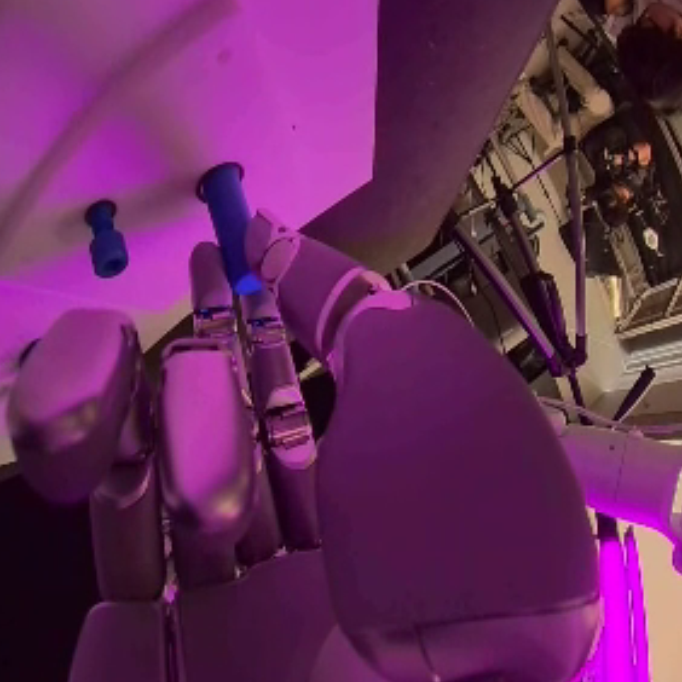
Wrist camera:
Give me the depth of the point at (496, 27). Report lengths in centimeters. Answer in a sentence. The camera is separated from the point at (496, 27) by 14.5 centimeters.
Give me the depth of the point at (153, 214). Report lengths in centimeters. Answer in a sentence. The camera is separated from the point at (153, 214) by 12.1 centimeters.
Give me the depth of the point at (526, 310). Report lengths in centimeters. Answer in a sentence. The camera is separated from the point at (526, 310) by 59.0 centimeters.
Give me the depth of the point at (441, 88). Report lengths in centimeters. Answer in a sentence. The camera is separated from the point at (441, 88) by 17.8 centimeters.
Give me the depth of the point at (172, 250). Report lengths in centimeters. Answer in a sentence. The camera is separated from the point at (172, 250) by 15.3 centimeters.
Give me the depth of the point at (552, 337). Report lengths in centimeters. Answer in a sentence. The camera is separated from the point at (552, 337) by 60.1 centimeters.
